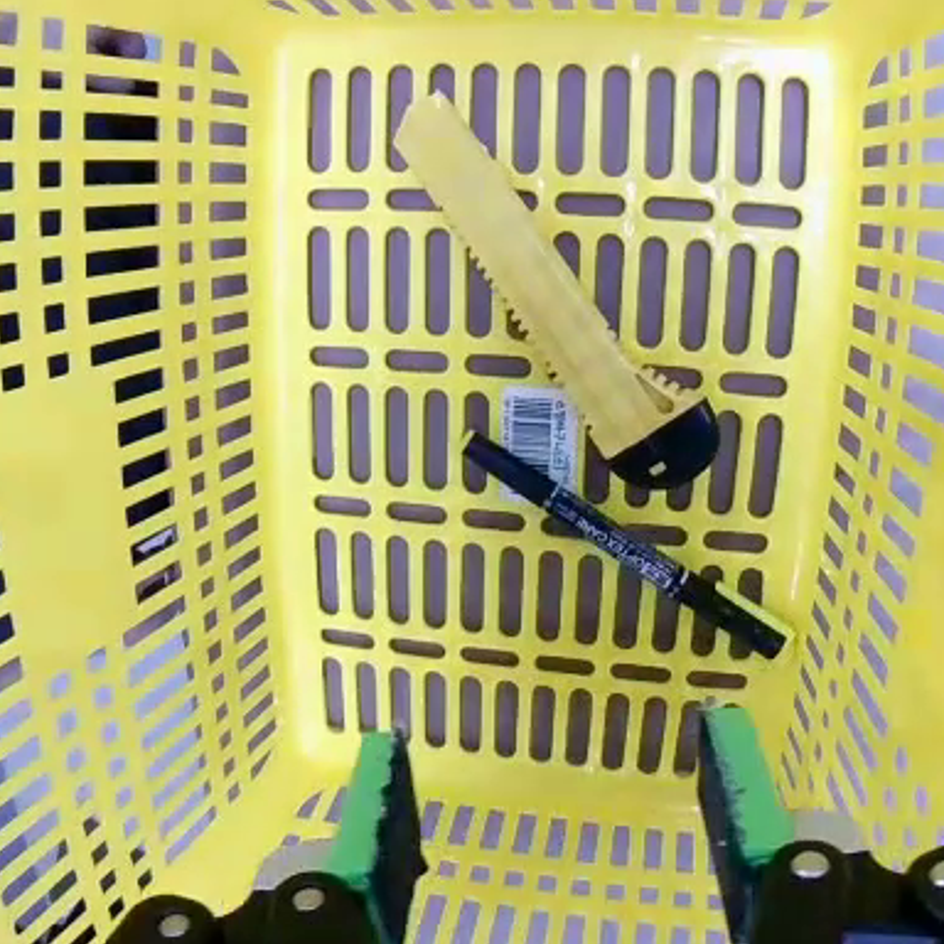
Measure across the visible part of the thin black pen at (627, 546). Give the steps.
Physical size ≈ 12.6 cm
Opposite edges: (470, 441), (780, 649)
Size in the image = sqrt((780 - 470)^2 + (649 - 441)^2) = 373 px
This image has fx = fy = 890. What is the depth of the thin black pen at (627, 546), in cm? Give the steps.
Distance = focal length * physical size / size in the image = 890 * 12.6 / 373 = 30.1 cm
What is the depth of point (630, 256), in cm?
26.7
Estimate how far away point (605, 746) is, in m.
0.326
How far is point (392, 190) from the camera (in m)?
0.276
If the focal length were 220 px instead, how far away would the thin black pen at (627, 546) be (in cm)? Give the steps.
Distance = focal length * physical size / size in the image = 220 * 12.6 / 373 = 7.4 cm
